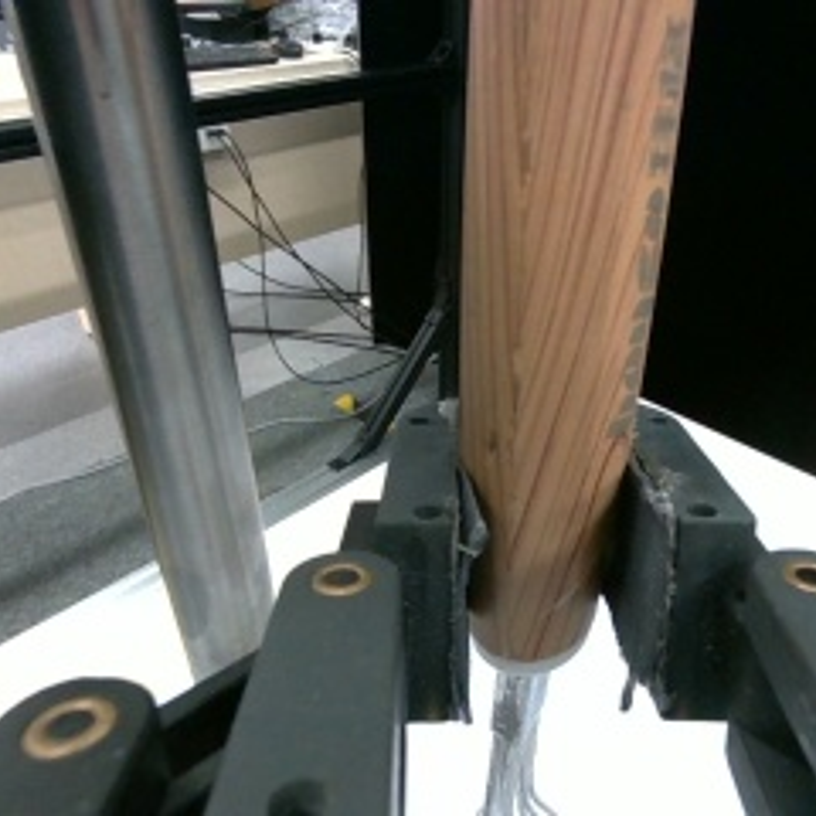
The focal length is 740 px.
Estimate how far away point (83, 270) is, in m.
0.10
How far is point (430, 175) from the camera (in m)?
1.54
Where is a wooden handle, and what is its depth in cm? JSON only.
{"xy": [559, 307], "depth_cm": 7.6}
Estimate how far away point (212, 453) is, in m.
0.11
